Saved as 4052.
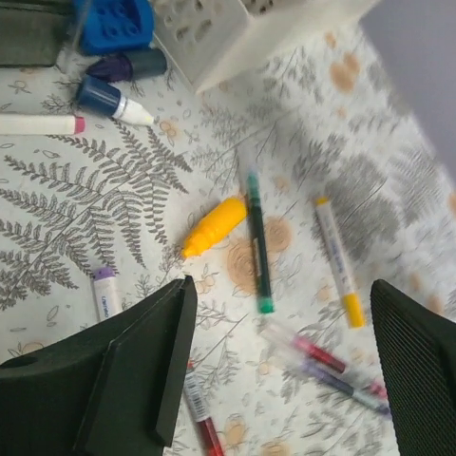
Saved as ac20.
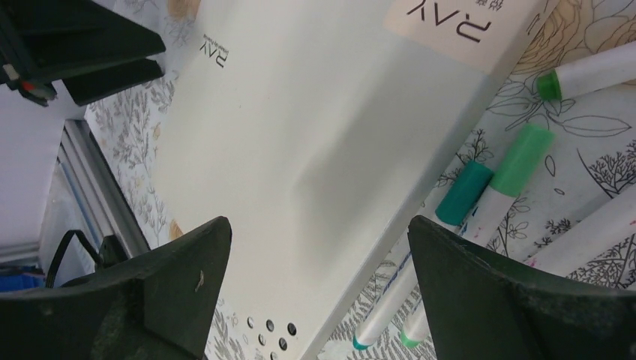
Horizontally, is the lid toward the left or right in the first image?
Left
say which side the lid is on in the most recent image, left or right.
Right
